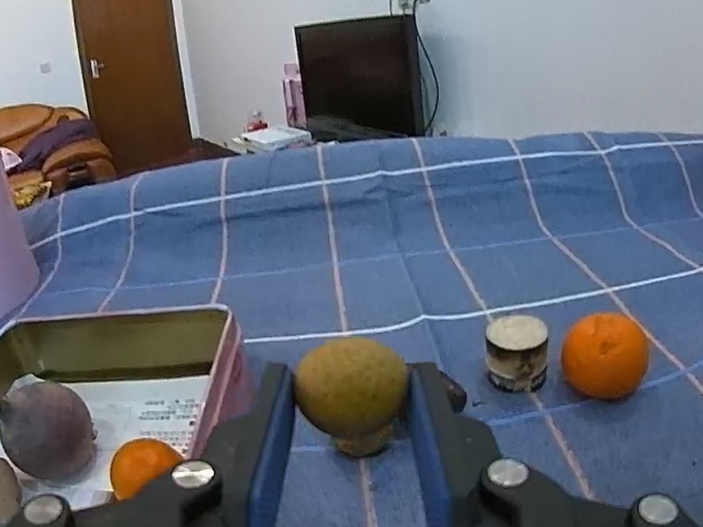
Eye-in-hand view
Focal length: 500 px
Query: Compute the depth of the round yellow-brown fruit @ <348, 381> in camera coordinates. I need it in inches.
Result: about 4.3 in
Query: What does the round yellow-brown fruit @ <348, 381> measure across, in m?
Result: about 0.026 m
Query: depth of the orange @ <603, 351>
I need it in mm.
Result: about 208 mm
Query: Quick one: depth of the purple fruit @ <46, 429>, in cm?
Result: about 18.1 cm
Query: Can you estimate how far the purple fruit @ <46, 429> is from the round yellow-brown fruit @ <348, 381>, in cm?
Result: about 15.8 cm
